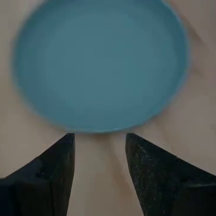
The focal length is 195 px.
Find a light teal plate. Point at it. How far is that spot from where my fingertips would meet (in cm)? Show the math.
Where the fingertips would meet: at (104, 143), depth ≈ 11.0 cm
Light teal plate: at (99, 62), depth ≈ 22.6 cm
Ahead = object depth - fingertip depth = 22.6 - 11.0 = 11.6 cm
Right of the fingertips ≈ 0.6 cm
Down from the fingertips ≈ -7.4 cm
Straight-line distance = √(ahead² + right² + down²) = √(11.6² + 0.6² + (-7.4)²) = 13.8 cm
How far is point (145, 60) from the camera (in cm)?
22.1
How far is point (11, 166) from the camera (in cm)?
19.3
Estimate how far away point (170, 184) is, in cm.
6.2
